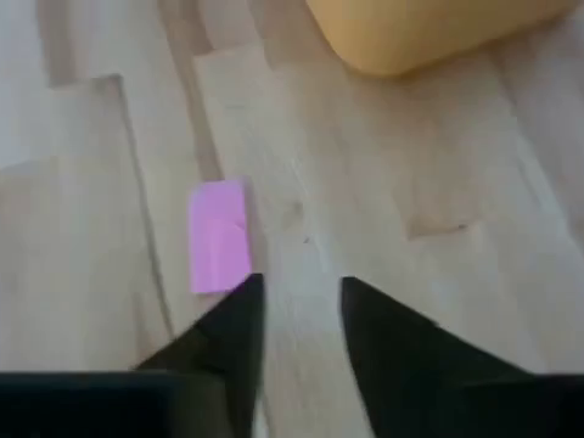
Operator: Say which is more distant from the camera: the spot at 80,348 or the spot at 493,202.
Robot: the spot at 493,202
Operator: Estimate, in the real 3D scene, the distance from the spot at 179,400 to the spot at 203,172.
Robot: 187 mm
Operator: What's the distance from my viewpoint to the spot at 179,400?
Robot: 36 mm
